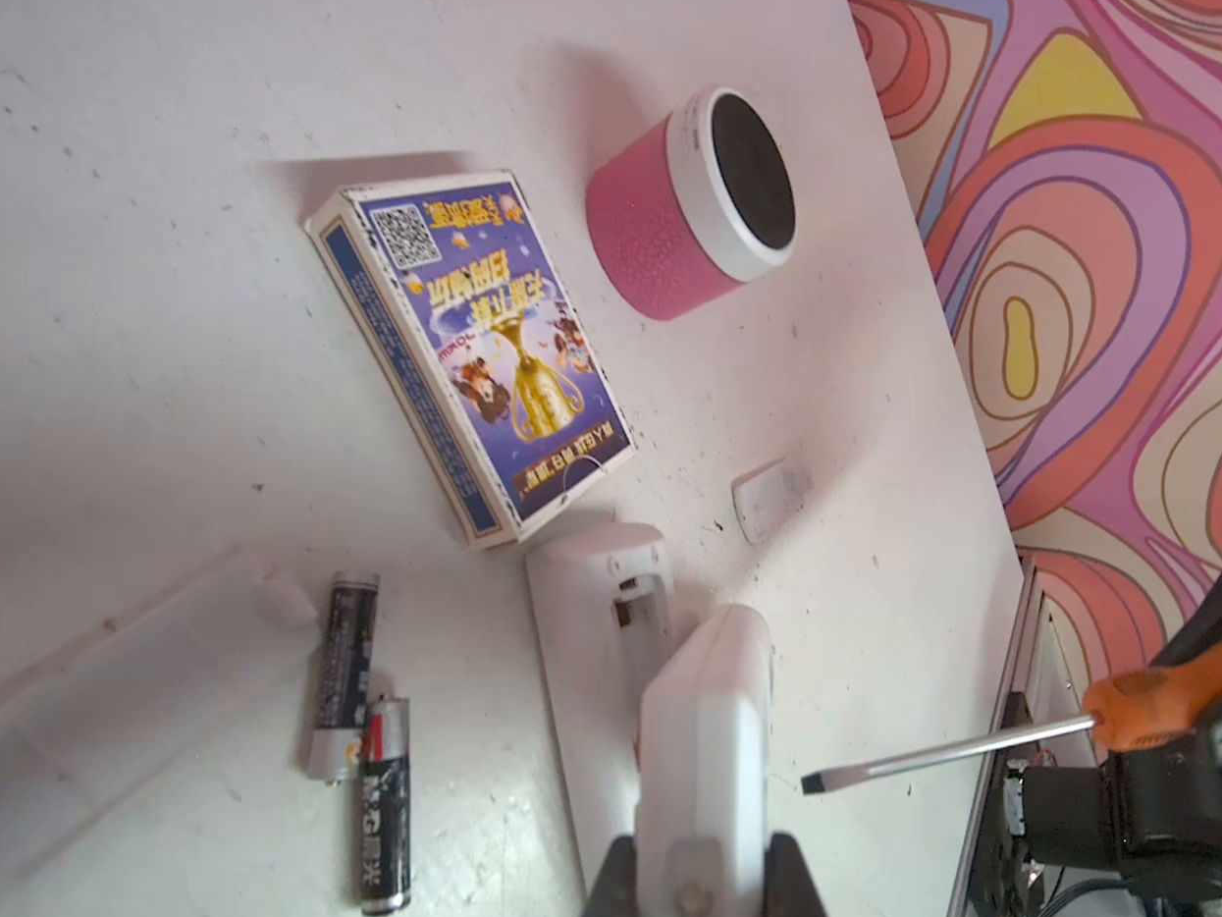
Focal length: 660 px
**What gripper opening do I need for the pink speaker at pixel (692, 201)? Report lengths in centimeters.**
7.7 cm

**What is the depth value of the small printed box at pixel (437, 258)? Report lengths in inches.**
6.7 in

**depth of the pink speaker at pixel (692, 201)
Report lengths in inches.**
8.7 in

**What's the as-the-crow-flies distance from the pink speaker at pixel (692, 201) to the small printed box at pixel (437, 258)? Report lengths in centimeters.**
9.0 cm

